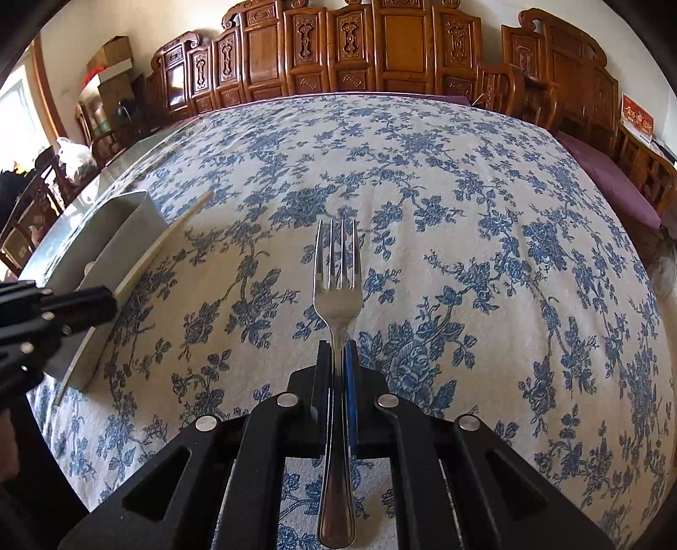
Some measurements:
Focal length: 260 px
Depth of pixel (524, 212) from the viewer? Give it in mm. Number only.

203

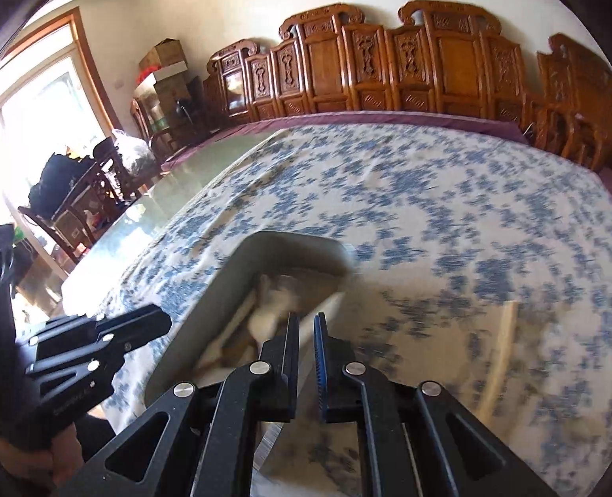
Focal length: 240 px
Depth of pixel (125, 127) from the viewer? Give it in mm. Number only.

1417

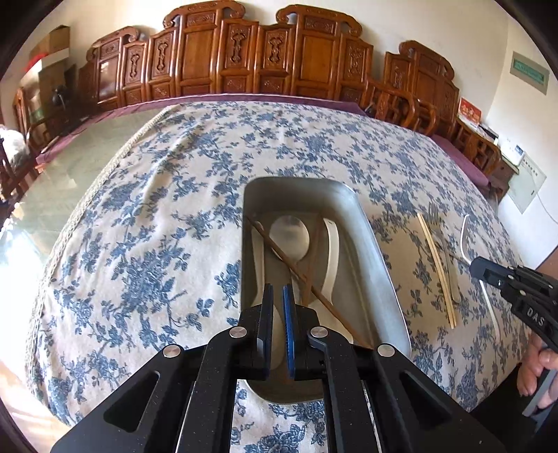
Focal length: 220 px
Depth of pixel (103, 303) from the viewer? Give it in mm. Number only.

162

